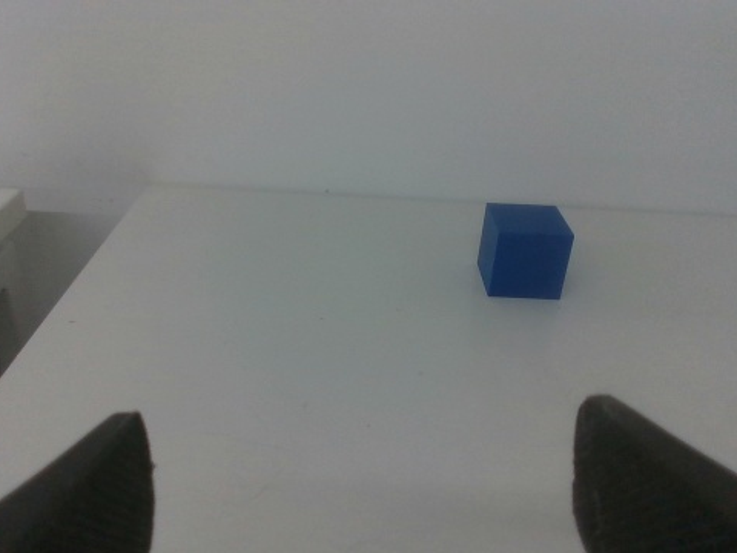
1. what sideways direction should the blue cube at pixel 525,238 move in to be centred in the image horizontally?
Left
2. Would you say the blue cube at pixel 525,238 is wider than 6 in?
No
